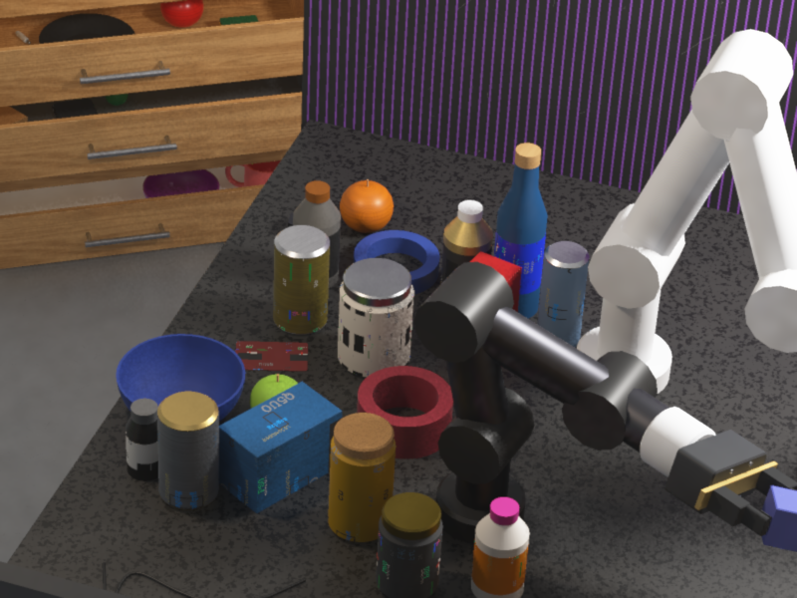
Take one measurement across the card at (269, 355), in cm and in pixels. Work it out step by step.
True size ≈ 8.2 cm
Edges: (238, 355), (306, 357)
Size in the image = √((306 - 238)² + (357 - 355)²) = 68 px
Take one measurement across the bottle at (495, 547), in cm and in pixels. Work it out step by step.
True size ≈ 5.6 cm
Edges: (474, 546), (527, 550)
Size in the image = √((527 - 474)² + (550 - 546)²) = 53 px
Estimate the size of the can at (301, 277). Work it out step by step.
True size ≈ 13.3 cm
Edges: (300, 334), (302, 225)
Size in the image = √((302 - 300)² + (334 - 225)²) = 109 px
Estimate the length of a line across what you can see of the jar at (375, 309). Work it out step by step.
True size ≈ 13.4 cm
Edges: (373, 372), (377, 259)
Size in the image = √((377 - 373)² + (372 - 259)²) = 113 px
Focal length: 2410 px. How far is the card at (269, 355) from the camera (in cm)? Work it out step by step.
Distance = focal length · true size / size in the image = 2410 · 8.2 / 68 = 290.6 cm
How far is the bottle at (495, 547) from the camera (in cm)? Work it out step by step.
Distance = focal length · true size / size in the image = 2410 · 5.6 / 53 = 254.6 cm
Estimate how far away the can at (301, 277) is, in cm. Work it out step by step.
Distance = focal length · true size / size in the image = 2410 · 13.3 / 109 = 294.1 cm
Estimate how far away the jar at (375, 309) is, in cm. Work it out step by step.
Distance = focal length · true size / size in the image = 2410 · 13.4 / 113 = 285.8 cm
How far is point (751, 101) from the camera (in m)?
2.55
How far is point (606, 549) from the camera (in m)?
2.64
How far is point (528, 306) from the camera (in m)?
2.96
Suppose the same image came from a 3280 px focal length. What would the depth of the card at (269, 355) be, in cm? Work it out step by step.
Distance = focal length · true size / size in the image = 3280 · 8.2 / 68 = 395.5 cm
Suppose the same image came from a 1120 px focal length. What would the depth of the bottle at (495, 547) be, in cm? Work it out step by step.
Distance = focal length · true size / size in the image = 1120 · 5.6 / 53 = 118.3 cm
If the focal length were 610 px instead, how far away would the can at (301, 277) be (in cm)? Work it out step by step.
Distance = focal length · true size / size in the image = 610 · 13.3 / 109 = 74.4 cm
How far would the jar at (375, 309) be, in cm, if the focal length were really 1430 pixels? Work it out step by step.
Distance = focal length · true size / size in the image = 1430 · 13.4 / 113 = 169.6 cm
